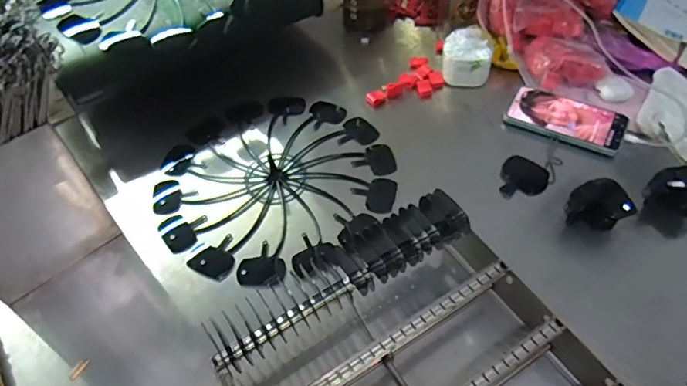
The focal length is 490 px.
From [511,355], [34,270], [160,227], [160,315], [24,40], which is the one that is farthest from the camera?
[160,315]

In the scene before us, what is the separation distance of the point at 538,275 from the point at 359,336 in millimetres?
263

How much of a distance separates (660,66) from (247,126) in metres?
0.66

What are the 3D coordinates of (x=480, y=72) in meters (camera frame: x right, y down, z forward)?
(0.213, -0.188, 0.763)

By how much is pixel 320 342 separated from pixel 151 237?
25.4 centimetres

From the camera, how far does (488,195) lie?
2.294 feet

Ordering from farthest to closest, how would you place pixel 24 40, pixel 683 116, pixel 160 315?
1. pixel 160 315
2. pixel 683 116
3. pixel 24 40

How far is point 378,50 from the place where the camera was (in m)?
0.97

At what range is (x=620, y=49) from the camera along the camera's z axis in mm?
781

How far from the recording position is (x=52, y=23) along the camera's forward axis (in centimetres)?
67.6

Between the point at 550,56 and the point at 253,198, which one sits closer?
the point at 253,198

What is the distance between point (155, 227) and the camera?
635mm

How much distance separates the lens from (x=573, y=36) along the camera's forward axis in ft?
2.56

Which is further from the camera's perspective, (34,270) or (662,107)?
(662,107)

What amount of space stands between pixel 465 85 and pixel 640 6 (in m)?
0.31

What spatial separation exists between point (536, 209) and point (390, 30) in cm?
46.5

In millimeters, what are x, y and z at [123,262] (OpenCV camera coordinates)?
(-365, 115, 813)

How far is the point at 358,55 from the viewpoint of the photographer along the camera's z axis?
955 millimetres

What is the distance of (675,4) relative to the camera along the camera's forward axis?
32.46 inches

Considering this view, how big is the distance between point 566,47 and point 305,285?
1.824ft

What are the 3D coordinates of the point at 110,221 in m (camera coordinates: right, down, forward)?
(-0.291, 0.035, 0.611)

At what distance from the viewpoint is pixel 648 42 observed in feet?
2.57
